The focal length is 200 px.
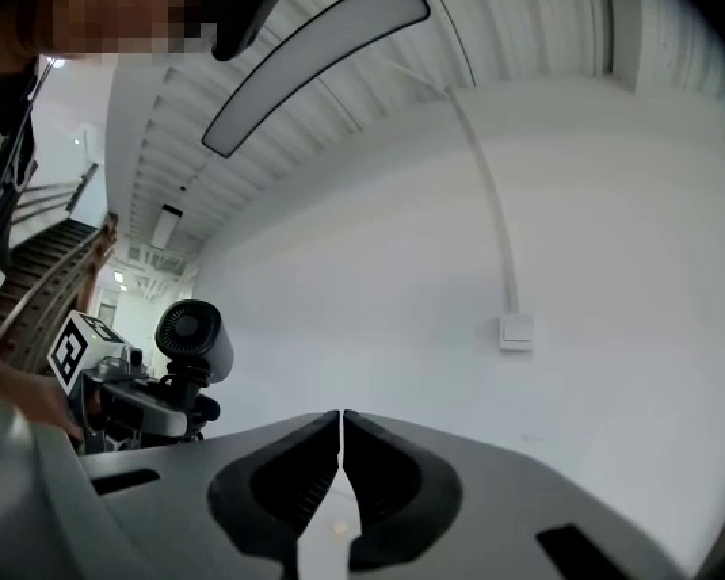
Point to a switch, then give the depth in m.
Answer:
(515, 329), 0.446 m

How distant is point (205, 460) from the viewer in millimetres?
40

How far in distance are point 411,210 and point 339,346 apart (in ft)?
1.928

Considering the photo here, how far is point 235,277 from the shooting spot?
4.812 ft

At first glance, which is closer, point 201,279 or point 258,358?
point 258,358

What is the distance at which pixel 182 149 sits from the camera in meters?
1.124

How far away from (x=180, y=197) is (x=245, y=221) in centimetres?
91.8

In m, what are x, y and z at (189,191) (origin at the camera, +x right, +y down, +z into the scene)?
(-1.727, -1.046, 1.586)

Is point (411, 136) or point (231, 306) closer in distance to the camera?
point (411, 136)

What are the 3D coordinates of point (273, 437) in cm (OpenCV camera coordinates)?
(-3.5, 5.9, 6.6)

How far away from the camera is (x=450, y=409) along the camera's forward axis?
1.617ft

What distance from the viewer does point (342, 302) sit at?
0.808m

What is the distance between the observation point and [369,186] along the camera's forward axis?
935 mm

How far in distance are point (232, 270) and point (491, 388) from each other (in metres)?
1.848

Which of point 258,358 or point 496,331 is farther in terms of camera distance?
point 258,358

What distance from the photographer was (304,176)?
1.329 m

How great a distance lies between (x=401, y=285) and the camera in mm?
697

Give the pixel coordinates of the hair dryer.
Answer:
[191, 338]

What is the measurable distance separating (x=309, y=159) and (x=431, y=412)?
1.694 meters
